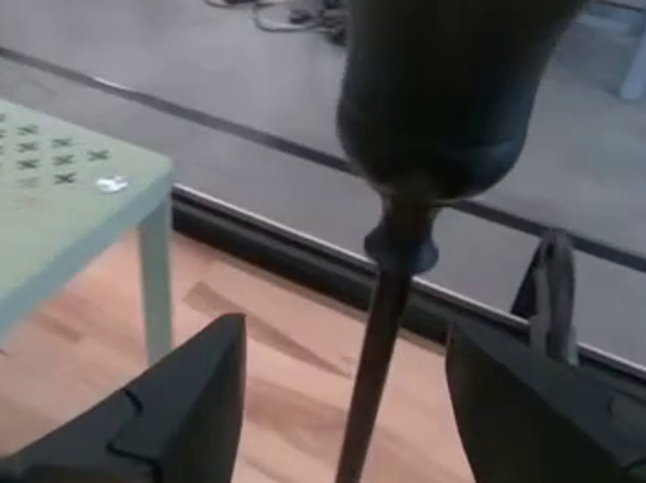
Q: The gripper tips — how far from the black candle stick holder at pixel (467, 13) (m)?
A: About 0.064 m
